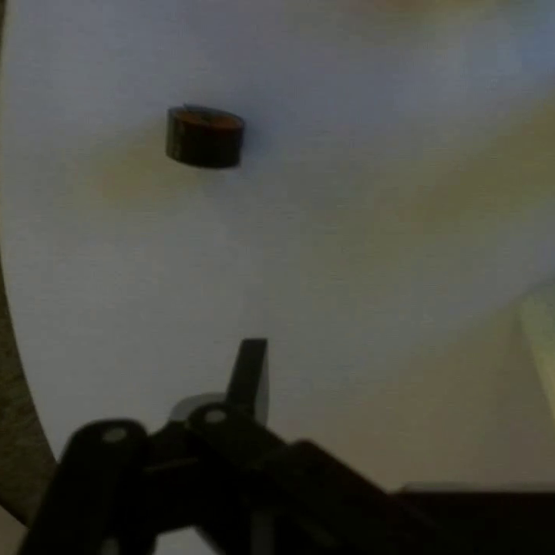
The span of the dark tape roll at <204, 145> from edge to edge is 5cm.
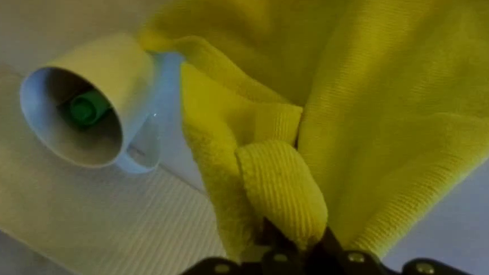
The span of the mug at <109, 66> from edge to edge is 9cm.
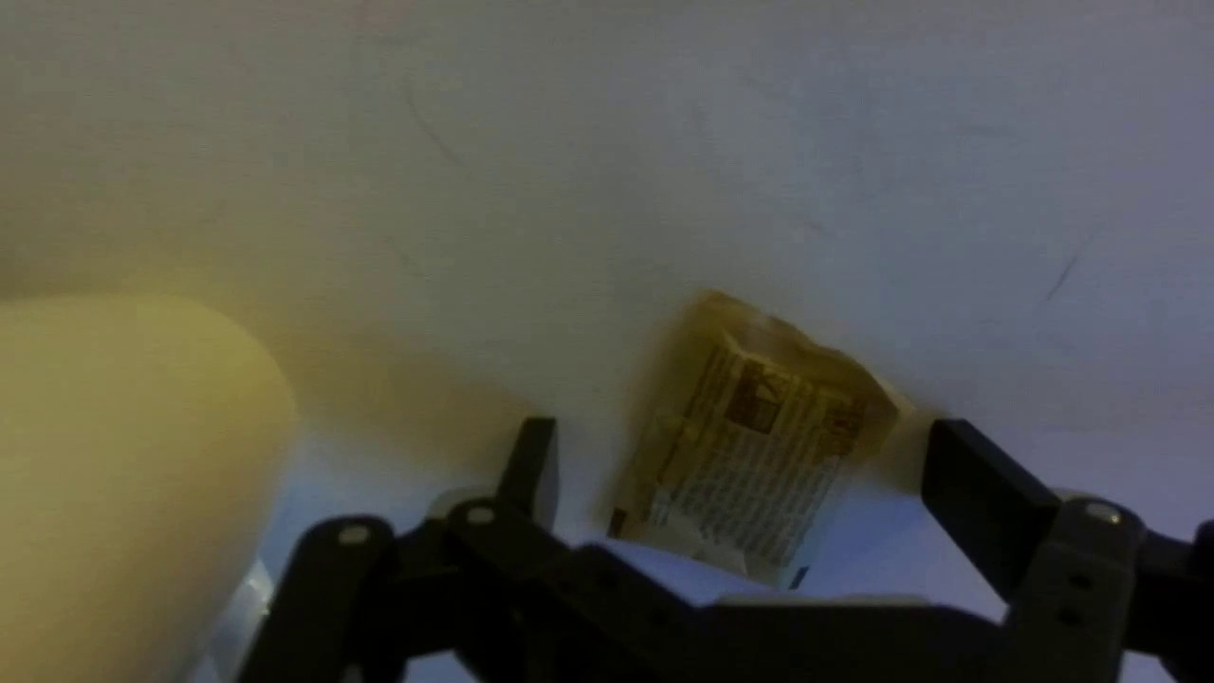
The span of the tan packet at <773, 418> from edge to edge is 5cm.
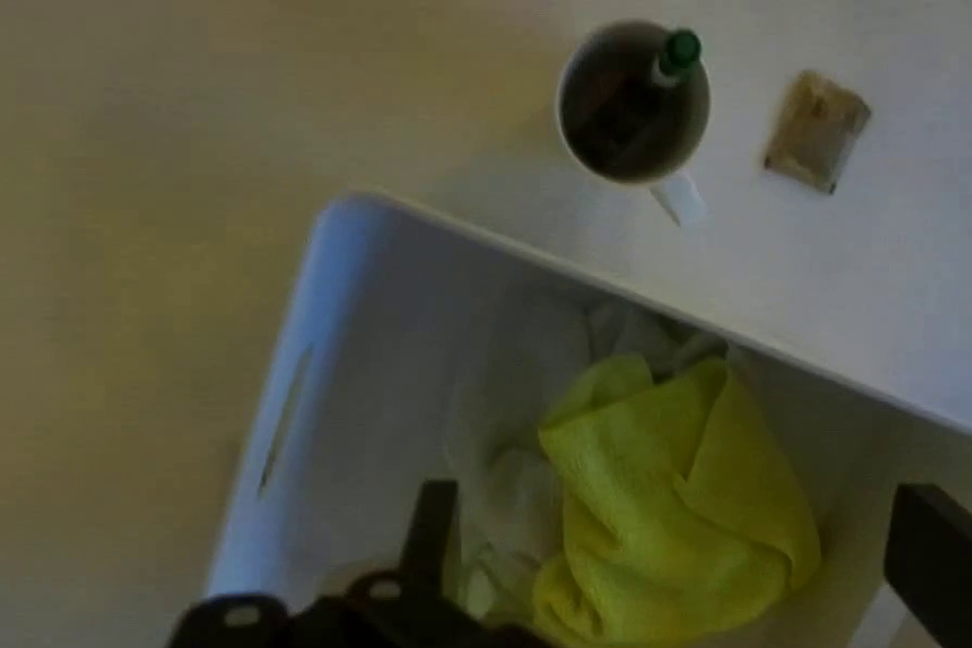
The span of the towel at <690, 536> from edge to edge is 17cm.
